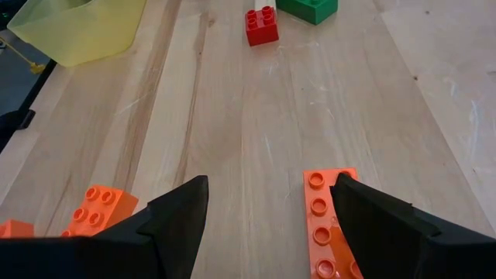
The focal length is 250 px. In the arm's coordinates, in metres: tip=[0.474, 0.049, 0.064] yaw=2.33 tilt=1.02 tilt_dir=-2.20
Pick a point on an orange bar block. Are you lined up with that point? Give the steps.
Orange bar block: pixel (333, 263)
Where the gripper would land if lowered vertically: (293, 227)
Error right in the picture ≈ 0.020 m
Error up in the picture ≈ -0.026 m
Picture right, in the arm's axes = (cos(yaw), sin(yaw)) = (cos(2.33), sin(2.33)) = (-0.688, 0.725)
Picture up, in the arm's axes = (-sin(yaw), cos(yaw)) = (-0.725, -0.688)
Move = error right * picture right + error up * picture up = 0.020 * (-0.688, 0.725) + (-0.026) * (-0.725, -0.688) = (0.005, 0.032) m
New position = tip + move = (0.474, 0.049) + (0.005, 0.032) = (0.479, 0.081) m
Distance to move = sqrt(0.005^2 + 0.032^2) = 0.032 m
Lined up (within 0.02 m)? 0.032 >= 0.02, so no
